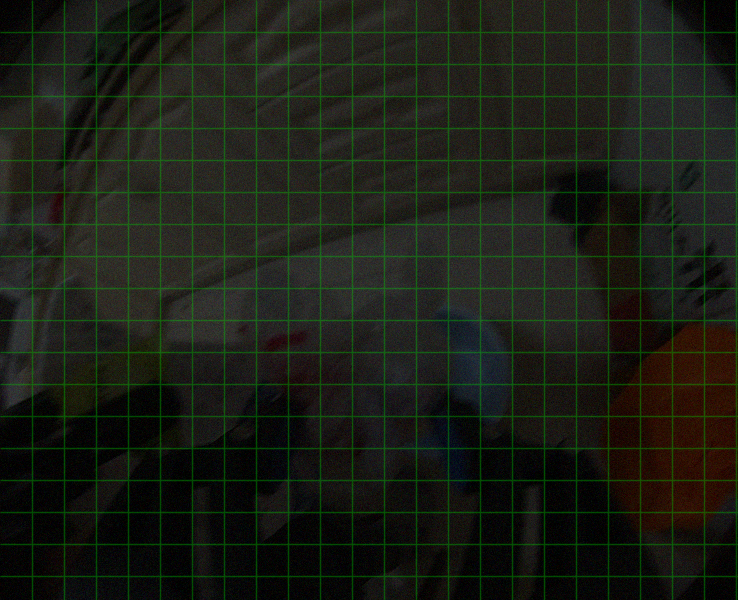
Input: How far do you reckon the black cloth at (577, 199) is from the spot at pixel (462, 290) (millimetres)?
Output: 428 mm
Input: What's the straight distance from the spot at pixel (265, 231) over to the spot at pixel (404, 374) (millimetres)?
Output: 855 mm
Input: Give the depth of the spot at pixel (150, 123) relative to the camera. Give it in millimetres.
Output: 385 mm
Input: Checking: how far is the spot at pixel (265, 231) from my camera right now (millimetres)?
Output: 843 mm
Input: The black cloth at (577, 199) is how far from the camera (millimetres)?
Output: 571 mm
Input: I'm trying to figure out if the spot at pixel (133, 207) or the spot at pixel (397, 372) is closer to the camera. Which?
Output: The spot at pixel (397, 372)
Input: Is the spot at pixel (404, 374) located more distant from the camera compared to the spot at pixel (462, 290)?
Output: Nope
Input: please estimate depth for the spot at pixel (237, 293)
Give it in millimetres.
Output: 1087 mm
